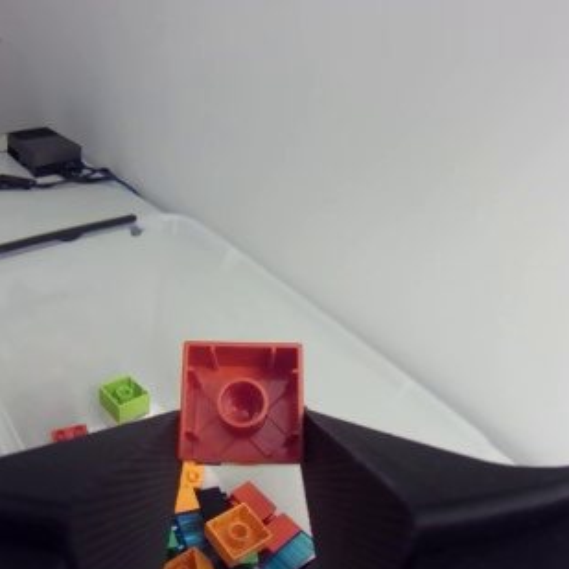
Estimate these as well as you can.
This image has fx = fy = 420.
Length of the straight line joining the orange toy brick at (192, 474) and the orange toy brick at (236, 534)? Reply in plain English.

Straight-line distance, the orange toy brick at (192, 474) to the orange toy brick at (236, 534): 71 millimetres.

